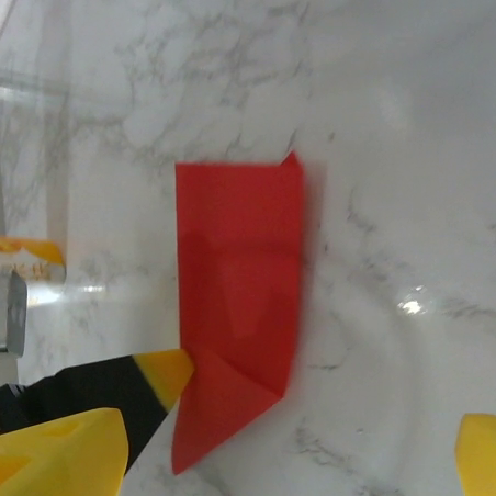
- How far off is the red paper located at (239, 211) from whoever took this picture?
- 0.215 meters
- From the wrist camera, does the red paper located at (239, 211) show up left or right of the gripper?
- Left
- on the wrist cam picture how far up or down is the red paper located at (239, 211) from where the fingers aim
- Up by 0.007 meters
